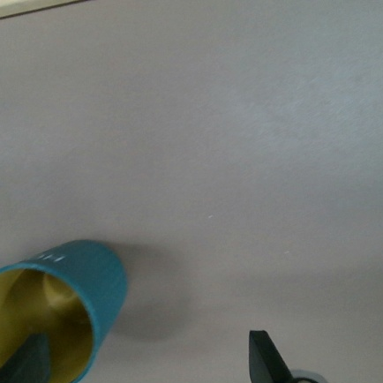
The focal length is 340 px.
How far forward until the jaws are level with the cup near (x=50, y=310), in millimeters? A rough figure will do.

110

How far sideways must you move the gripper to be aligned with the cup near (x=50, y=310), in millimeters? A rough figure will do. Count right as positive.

-86

